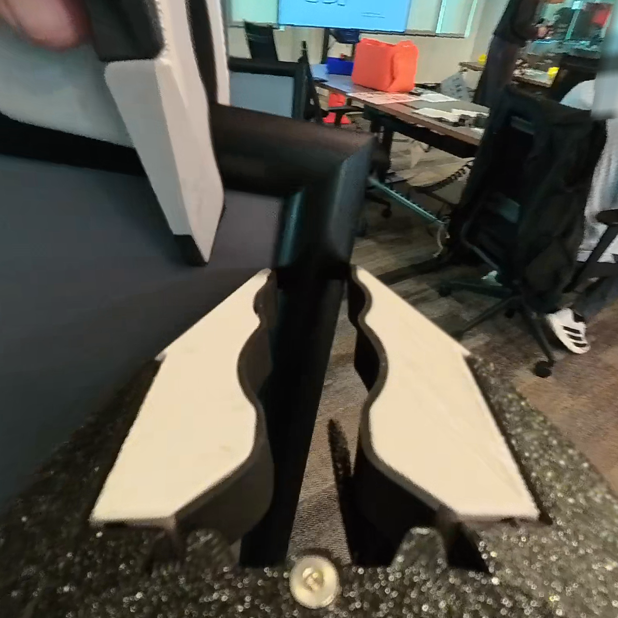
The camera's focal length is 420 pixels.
Find the distance between the spot at pixel [490, 368] and the camera. Measure in metres. Reply in plain English.
Answer:
In this image, the depth of the spot at pixel [490, 368] is roughly 0.09m.
Find the distance between the office chair located at [527, 205] and the camera. Measure in metres. Reply in plain English.
Answer:
In this image, the depth of the office chair located at [527, 205] is roughly 1.43m.
Find the distance between the spot at pixel [168, 510] and the camera. Measure in metres. Reply in plain English.
Answer:
In this image, the depth of the spot at pixel [168, 510] is roughly 0.06m.
Find the distance between the spot at pixel [592, 273] and the camera. Measure in metres. Reply in plain English.
Answer:
In this image, the depth of the spot at pixel [592, 273] is roughly 1.57m.
